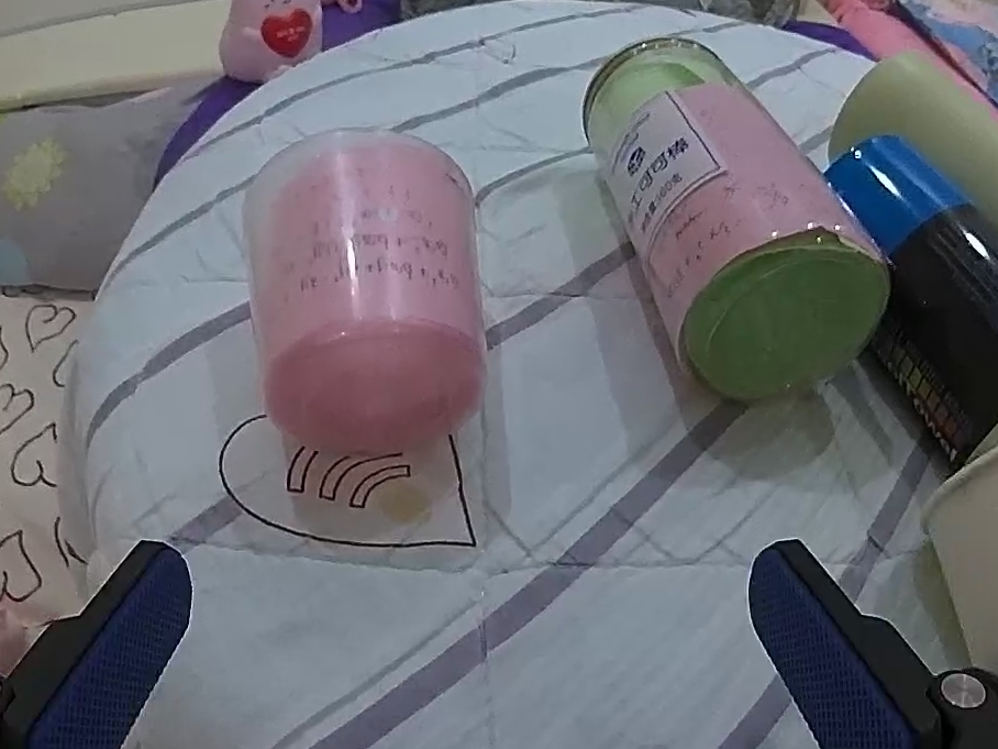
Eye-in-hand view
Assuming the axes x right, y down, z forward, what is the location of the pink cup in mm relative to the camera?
(-25, -30, 159)
